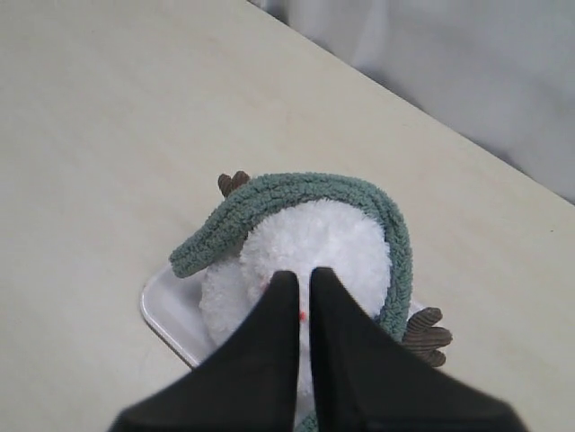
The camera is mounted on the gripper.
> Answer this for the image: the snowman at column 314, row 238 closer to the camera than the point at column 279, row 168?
Yes.
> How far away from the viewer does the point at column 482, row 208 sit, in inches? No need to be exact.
Roughly 23 inches from the viewpoint.
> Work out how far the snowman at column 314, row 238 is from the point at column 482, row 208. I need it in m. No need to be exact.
0.37 meters or so.
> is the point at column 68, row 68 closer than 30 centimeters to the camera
No.
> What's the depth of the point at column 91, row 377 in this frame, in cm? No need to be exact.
Maybe 39 centimeters.
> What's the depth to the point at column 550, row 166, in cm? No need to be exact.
60 centimeters or so.
